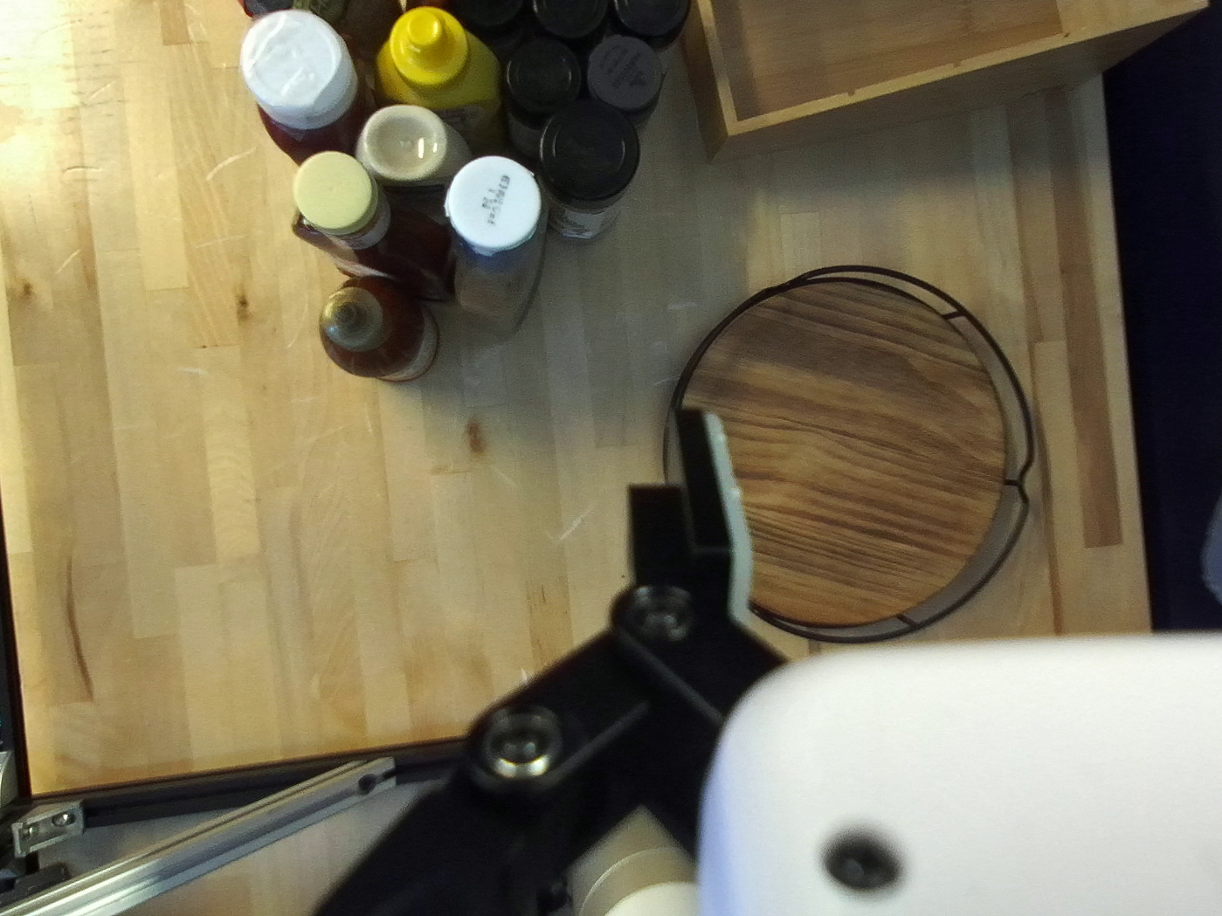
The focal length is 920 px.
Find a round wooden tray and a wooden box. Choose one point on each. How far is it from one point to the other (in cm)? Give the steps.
Round wooden tray: at (840, 377), depth ≈ 60.7 cm
Wooden box: at (828, 52), depth ≈ 62.3 cm
Gap across the image ≈ 22.1 cm
Depth gap = 62.3 - 60.7 = 1.6 cm
Total distance = √(gap across the image² + depth gap²) = √(22.1² + 1.6²) = 22.2 cm
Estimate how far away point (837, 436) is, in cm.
60.7
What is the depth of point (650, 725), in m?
0.10
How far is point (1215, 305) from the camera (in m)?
0.77
